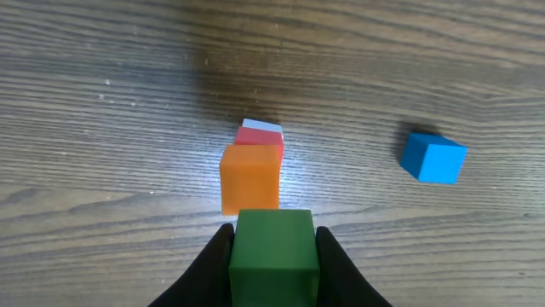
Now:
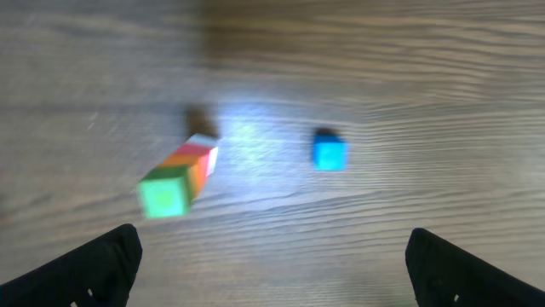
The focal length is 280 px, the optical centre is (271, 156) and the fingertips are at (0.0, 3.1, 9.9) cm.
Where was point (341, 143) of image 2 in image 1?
[461, 147]
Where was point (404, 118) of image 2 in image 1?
[535, 119]
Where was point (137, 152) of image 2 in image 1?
[165, 137]
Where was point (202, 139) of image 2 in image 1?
[260, 125]
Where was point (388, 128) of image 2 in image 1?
[511, 130]
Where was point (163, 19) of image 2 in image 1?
out of view
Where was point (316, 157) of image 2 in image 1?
[420, 163]
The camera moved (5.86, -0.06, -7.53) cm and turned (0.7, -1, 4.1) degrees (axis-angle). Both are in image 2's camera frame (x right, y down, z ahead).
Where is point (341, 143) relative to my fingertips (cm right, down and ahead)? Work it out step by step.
Match in image 1: (461, 147)
Lens distortion: small
Corrected for the turn = (461, 147) rotated by (-0.7, 1, -4.1) degrees = (467, 136)
Parallax in x = 467 - 341 = 126 px
Pixels from centre = 467 - 271 = 196 px
Depth = (focal length * move right - pixels from centre * move ahead) / parallax = (280 * 5.86 - 196 * (-7.53)) / 126 = (1640.8 - (-1475.88)) / 126 = 3116.68 / 126 = 24.7 cm
Right of the camera = (x - centre x) * depth / focal length = (341 - 271) * 24.7 / 280 = 6.2 cm
Down from the camera = (y - centre y) * depth / focal length = (143 - 156) * 24.7 / 280 = -1.1 cm
Offset = (right, down, depth) - fingertips = (6.2, -1.1, 24.7) - (0.0, 3.1, 9.9) = (6.2, -4.2, 14.8) cm
If I closed now, would that point be between the fingertips? no
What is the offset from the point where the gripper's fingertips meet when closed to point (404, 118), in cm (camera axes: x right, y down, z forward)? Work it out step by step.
Match in image 1: (535, 119)
Lens distortion: small
Corrected for the turn = (535, 119) rotated by (-0.7, 1, -4.1) degrees = (541, 103)
Parallax in x = 541 - 404 = 137 px
Pixels from centre = 541 - 271 = 270 px
Depth = (focal length * move right - pixels from centre * move ahead) / parallax = (280 * 5.86 - 270 * (-7.53)) / 137 = (1640.8 - (-2033.1)) / 137 = 3673.9 / 137 = 26.8 cm
Right of the camera = (x - centre x) * depth / focal length = (404 - 271) * 26.8 / 280 = 12.7 cm
Down from the camera = (y - centre y) * depth / focal length = (118 - 156) * 26.8 / 280 = -3.6 cm
Offset = (right, down, depth) - fingertips = (12.7, -3.6, 26.8) - (0.0, 3.1, 9.9) = (12.7, -6.7, 16.9) cm
If I closed now, would that point be between the fingertips? no
